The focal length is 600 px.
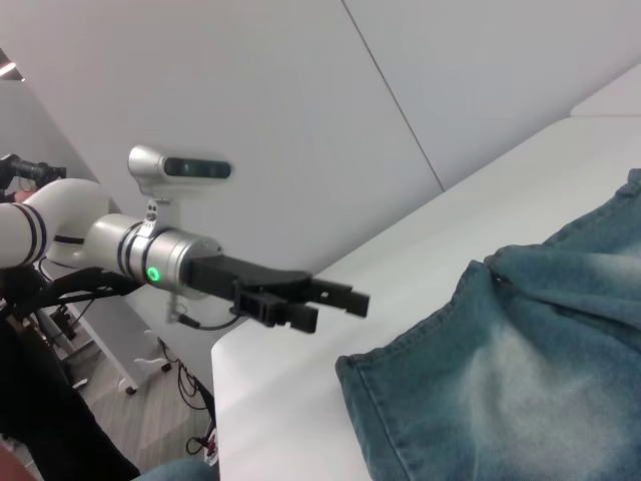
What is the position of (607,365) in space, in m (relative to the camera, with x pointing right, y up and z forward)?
(0.163, -0.072, 0.356)

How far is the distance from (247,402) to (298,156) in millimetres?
341

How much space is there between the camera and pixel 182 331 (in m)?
0.873

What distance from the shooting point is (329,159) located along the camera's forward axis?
0.813 meters

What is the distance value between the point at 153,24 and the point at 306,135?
0.225 meters

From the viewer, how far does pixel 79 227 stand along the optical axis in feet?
1.796

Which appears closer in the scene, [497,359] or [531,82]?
[497,359]

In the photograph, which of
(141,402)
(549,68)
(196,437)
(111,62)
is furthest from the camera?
(141,402)

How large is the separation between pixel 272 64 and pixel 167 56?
12.6 centimetres

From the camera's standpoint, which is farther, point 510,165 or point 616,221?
point 510,165

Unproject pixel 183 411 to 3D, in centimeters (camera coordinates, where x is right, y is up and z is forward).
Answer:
(-47.5, -56.1, 201.8)

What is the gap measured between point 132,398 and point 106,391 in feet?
1.046

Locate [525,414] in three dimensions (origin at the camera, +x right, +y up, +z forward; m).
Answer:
(0.118, -0.103, 0.364)

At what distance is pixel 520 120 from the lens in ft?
2.803

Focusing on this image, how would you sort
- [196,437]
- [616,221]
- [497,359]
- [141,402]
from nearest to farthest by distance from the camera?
1. [497,359]
2. [616,221]
3. [196,437]
4. [141,402]

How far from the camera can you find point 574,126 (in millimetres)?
781

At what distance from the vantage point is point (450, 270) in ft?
2.002

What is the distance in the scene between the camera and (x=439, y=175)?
0.855 m

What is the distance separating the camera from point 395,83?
31.48 inches

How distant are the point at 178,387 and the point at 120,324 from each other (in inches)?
15.79

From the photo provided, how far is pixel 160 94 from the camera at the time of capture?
2.430ft

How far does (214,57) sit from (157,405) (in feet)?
5.651

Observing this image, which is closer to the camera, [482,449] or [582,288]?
[482,449]
